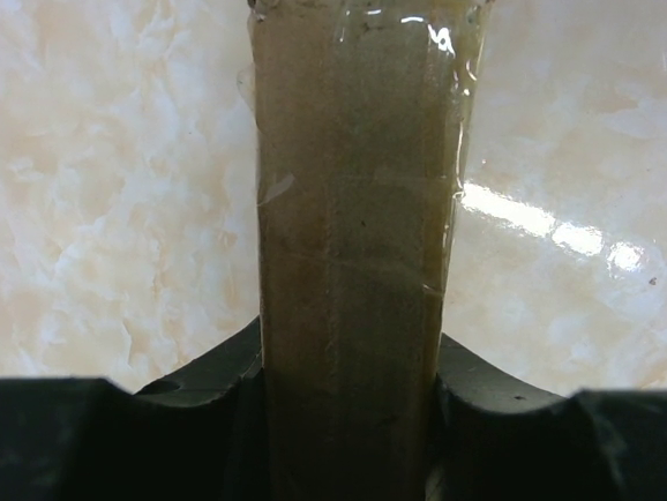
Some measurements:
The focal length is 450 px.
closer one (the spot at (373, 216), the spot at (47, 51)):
The spot at (373, 216)
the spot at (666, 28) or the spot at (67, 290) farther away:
The spot at (67, 290)
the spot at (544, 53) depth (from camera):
17.4 cm
